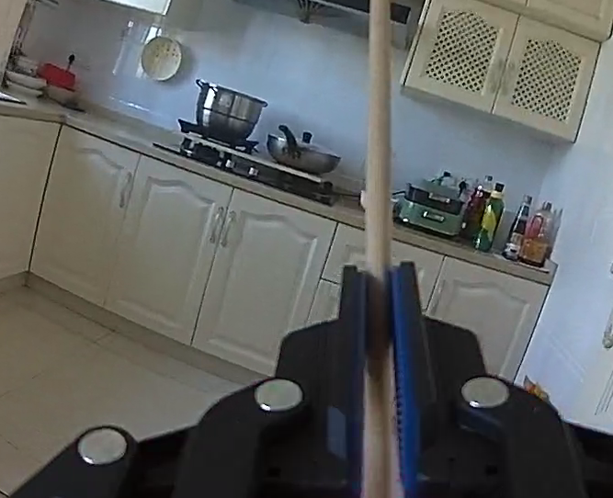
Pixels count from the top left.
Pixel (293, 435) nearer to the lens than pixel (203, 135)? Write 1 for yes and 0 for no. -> 1
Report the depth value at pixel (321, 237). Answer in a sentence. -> The camera's distance to pixel (321, 237) comes out to 2.06 m.
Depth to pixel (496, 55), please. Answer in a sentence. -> The camera sees pixel (496, 55) at a depth of 2.07 m.
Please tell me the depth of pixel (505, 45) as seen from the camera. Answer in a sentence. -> Along the camera's viewing axis, pixel (505, 45) is 2.06 m out.
